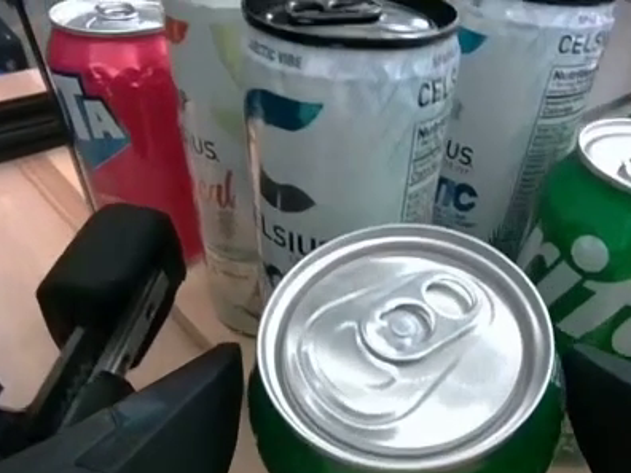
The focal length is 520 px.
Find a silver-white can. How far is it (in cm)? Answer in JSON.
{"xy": [354, 58], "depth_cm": 11.1}
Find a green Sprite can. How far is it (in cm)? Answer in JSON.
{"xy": [407, 395], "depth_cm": 8.6}
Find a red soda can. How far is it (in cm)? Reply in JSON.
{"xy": [109, 64], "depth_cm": 20.4}
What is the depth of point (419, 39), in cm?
11.4
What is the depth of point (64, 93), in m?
0.21
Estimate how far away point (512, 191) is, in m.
0.19
